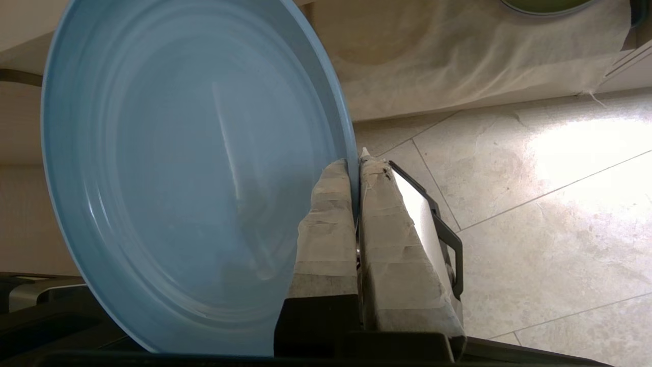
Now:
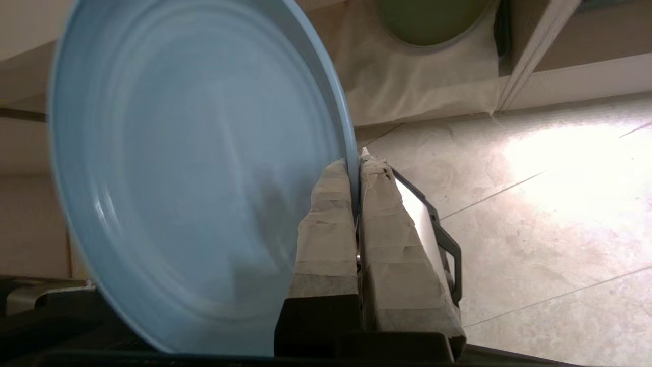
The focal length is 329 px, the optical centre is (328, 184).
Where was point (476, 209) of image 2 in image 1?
[542, 202]
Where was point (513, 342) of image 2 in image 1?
[583, 345]
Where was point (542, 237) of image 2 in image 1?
[619, 232]
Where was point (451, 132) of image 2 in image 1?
[517, 119]
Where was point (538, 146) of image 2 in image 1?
[617, 134]
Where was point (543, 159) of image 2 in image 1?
[623, 148]
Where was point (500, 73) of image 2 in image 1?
[624, 46]
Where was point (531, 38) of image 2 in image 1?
out of view
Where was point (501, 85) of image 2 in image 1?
[613, 62]
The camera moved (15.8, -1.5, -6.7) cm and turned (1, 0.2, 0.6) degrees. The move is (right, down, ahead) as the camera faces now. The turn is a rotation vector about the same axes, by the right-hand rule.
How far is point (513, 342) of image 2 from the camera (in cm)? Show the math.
In image 1: (583, 345)
Lens distortion: small
With the camera's turn undone = (583, 345) rotated by (-1, -0.2, -0.6) degrees = (585, 349)
Shift in x = 585 − 513 = 72 px
Pixels from centre = 585 − 328 = 257 px
Depth = (focal length × move right − pixels from centre × move ahead) / shift = (329 × 15.8 − 257 × (-6.7)) / 72 = (5198.2 − (-1721.9)) / 72 = 6920.1 / 72 = 96.1 cm
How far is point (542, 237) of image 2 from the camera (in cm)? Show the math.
In image 1: (619, 232)
Lens distortion: small
With the camera's turn undone = (619, 232) rotated by (-1, -0.2, -0.6) degrees = (618, 235)
Shift in x = 618 − 542 = 76 px
Pixels from centre = 618 − 328 = 290 px
Depth = (focal length × move right − pixels from centre × move ahead) / shift = (329 × 15.8 − 290 × (-6.7)) / 76 = (5198.2 − (-1943)) / 76 = 7141.2 / 76 = 94.0 cm
